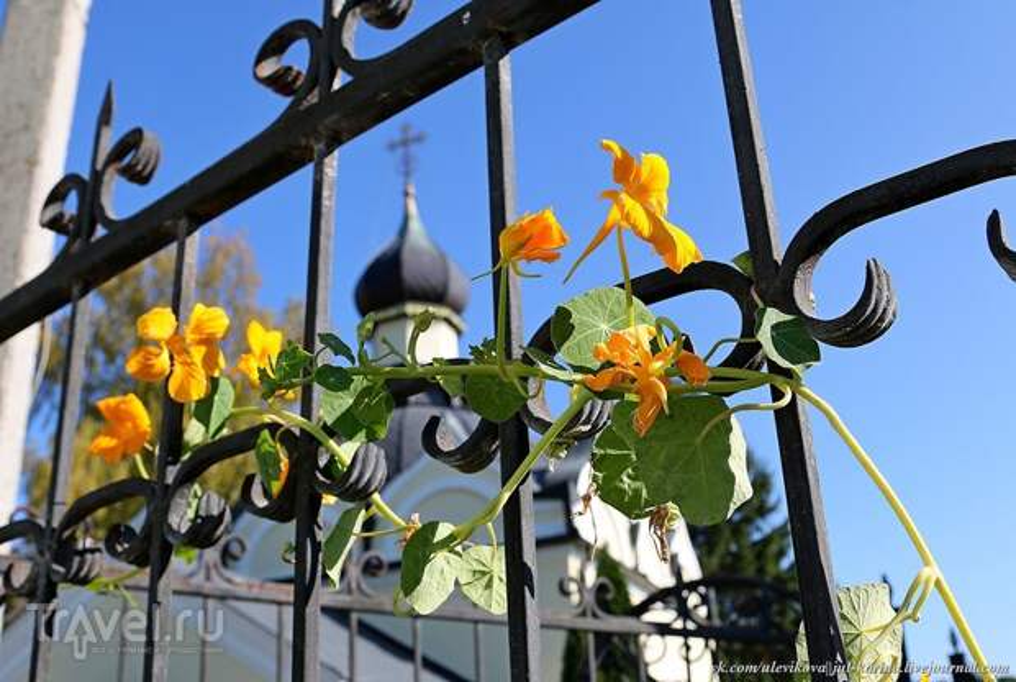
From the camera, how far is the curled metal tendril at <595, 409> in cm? 73.4
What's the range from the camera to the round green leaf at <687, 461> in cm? 68.9
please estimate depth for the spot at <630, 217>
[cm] 68.7
